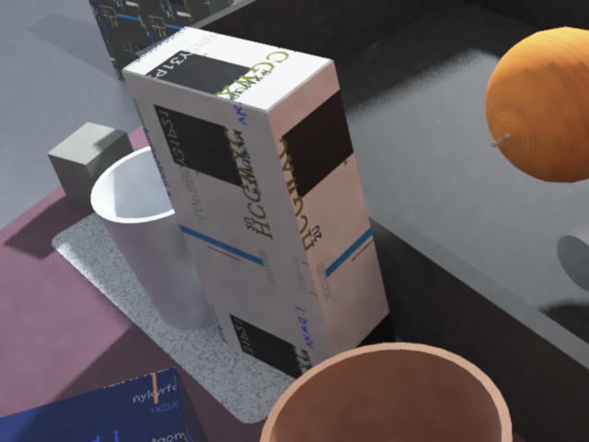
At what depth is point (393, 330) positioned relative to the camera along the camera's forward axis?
0.456 metres

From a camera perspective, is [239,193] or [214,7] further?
[214,7]

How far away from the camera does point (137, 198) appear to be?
0.512 metres

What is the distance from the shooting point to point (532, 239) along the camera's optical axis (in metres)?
0.503

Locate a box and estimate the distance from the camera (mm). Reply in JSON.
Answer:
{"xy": [264, 194], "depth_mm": 384}

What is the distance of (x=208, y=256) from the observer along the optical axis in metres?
0.451

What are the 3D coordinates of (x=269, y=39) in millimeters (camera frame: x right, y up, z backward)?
(-17, 123, -655)

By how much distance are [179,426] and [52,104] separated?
1.859m

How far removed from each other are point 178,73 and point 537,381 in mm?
186

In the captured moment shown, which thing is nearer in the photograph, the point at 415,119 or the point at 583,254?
the point at 583,254

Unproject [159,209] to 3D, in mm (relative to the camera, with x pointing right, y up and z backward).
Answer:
(-72, 6, -521)

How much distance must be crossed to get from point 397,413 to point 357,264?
0.097 metres

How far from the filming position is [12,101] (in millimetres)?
2181

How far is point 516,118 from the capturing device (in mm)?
430

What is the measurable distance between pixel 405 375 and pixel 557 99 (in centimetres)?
15.8

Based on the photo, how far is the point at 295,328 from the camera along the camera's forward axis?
17.12 inches

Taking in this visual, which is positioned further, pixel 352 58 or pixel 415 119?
pixel 352 58

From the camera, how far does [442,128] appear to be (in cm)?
60.2
